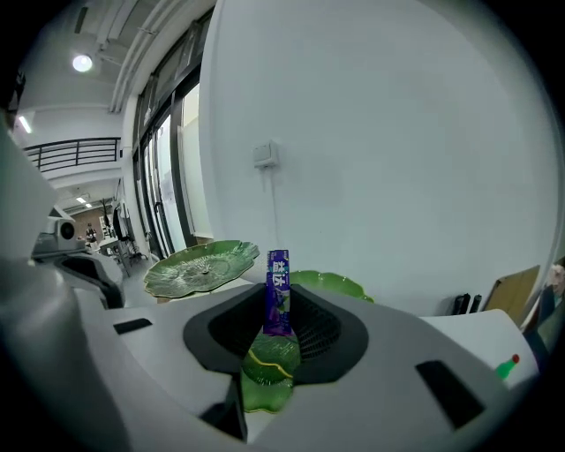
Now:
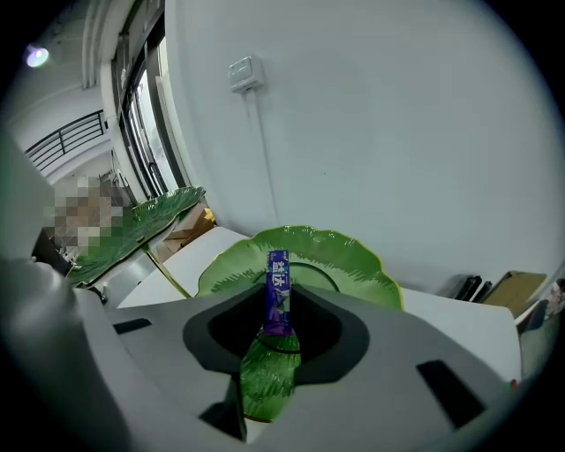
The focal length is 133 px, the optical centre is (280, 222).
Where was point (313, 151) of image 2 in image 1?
[312, 217]
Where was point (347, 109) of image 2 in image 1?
[336, 188]
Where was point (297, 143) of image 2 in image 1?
[300, 210]
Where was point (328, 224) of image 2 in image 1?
[325, 272]
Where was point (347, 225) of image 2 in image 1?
[341, 272]
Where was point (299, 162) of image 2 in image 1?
[302, 225]
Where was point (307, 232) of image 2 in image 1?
[313, 274]
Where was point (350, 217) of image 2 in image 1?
[343, 265]
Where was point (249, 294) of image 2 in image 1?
on the gripper
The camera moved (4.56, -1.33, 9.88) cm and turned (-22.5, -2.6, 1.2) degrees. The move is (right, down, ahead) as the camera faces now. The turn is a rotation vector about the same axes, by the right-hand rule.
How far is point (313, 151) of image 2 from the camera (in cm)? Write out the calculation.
Match in image 1: (312, 217)
Lens distortion: too large to triangulate
Depth ≈ 30.4 cm
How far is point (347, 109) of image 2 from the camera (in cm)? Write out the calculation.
Match in image 1: (336, 188)
Lens distortion: too large to triangulate
Depth ≈ 21.5 cm
